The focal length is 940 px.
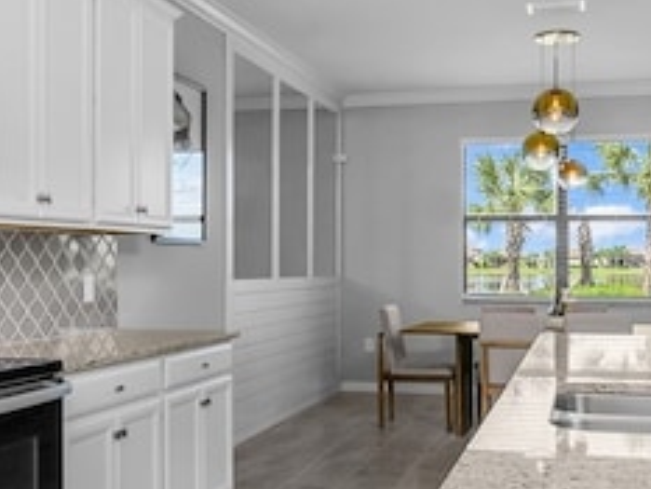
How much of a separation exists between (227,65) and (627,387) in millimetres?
3883

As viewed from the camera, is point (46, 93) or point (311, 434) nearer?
point (46, 93)

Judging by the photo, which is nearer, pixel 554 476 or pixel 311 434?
pixel 554 476

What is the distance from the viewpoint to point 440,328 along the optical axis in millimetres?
6380

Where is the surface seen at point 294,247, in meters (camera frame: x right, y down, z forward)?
(-0.24, 0.03, 7.45)

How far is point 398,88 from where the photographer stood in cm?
801

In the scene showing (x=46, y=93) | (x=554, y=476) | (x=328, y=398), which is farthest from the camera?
(x=328, y=398)

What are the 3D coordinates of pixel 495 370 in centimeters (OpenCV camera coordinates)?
(108, 80, 588)

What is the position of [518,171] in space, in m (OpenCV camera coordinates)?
(1.65, -0.62, 8.00)

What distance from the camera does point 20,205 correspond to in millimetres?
3130

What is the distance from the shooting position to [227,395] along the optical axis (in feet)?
14.0

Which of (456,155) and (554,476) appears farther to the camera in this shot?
(456,155)

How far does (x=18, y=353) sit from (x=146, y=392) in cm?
49

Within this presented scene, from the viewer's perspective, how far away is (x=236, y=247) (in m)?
6.78

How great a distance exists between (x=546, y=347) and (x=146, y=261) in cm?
241

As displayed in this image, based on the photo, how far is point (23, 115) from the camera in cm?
316

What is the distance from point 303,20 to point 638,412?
13.2 feet

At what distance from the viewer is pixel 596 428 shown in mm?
1824

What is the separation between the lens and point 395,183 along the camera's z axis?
822cm

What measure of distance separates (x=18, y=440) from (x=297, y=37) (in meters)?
4.14

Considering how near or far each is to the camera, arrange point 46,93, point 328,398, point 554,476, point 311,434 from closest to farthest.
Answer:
1. point 554,476
2. point 46,93
3. point 311,434
4. point 328,398

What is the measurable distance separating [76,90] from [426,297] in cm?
512

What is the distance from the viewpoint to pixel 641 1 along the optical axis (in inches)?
208
